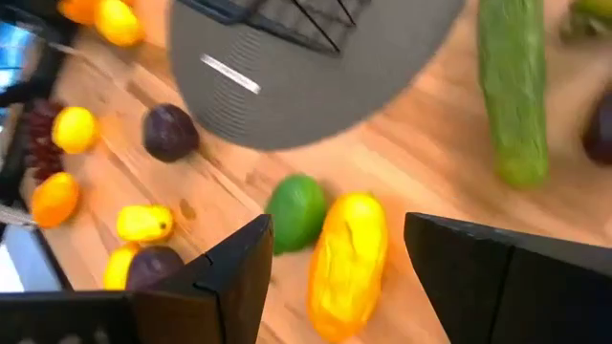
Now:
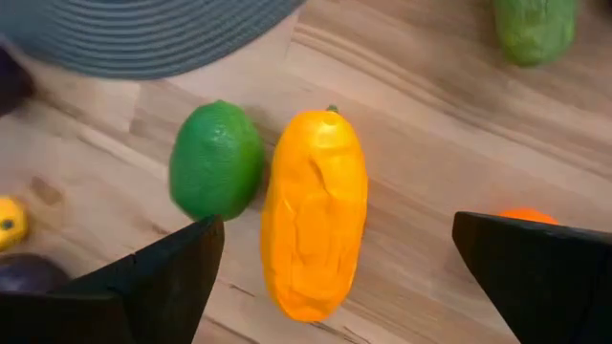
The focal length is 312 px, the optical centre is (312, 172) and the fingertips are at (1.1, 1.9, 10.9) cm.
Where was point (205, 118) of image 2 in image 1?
[290, 183]
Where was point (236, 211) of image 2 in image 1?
[298, 246]
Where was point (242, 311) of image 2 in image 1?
[290, 327]
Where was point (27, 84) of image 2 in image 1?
[196, 142]
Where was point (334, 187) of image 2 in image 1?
[358, 245]
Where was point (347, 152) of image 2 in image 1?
[371, 224]
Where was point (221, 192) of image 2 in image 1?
[291, 231]
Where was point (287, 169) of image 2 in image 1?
[332, 227]
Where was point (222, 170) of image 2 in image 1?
[294, 218]
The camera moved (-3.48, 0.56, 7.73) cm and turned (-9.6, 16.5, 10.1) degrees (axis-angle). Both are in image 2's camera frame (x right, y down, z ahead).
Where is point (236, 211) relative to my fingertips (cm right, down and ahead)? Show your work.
In image 1: (298, 246)
Lens distortion: small
With the camera's turn undone = (298, 246) rotated by (9.6, -16.5, -10.1) degrees = (215, 204)
Shift in x = 215 - 236 = -21 px
Pixels from centre = 215 - 312 = -97 px
Depth = (focal length · move right - pixels from centre · move ahead) / shift = (312 · (-3.48) - (-97) · 7.73) / (-21) = (-1085.76 - (-749.81)) / (-21) = -335.95 / (-21) = 16.0 cm
Right of the camera = (x - centre x) · depth / focal length = (236 - 312) · 16.0 / 312 = -3.9 cm
Down from the camera = (y - centre y) · depth / focal length = (211 - 172) · 16.0 / 312 = 2.0 cm
Offset = (right, down, depth) - fingertips = (-3.9, 2.0, 16.0) - (1.1, 1.9, 10.9) = (-5.0, 0.1, 5.1) cm
Between the fingers? no
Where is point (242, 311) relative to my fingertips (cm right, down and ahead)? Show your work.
In image 1: (290, 327)
Lens distortion: small
With the camera's turn undone = (290, 327) rotated by (9.6, -16.5, -10.1) degrees = (224, 281)
Shift in y = 281 - 311 = -30 px
Pixels from centre = 281 - 172 = 109 px
Depth = (focal length · move down - pixels from centre · move ahead) / shift = (312 · 0.56 - 109 · 7.73) / (-30) = (174.72 - 842.57) / (-30) = -667.85 / (-30) = 22.3 cm
Right of the camera = (x - centre x) · depth / focal length = (242 - 312) · 22.3 / 312 = -5.0 cm
Down from the camera = (y - centre y) · depth / focal length = (311 - 172) · 22.3 / 312 = 9.9 cm
Offset = (right, down, depth) - fingertips = (-5.0, 9.9, 22.3) - (1.1, 1.9, 10.9) = (-6.1, 8.0, 11.4) cm
Between the fingers? no
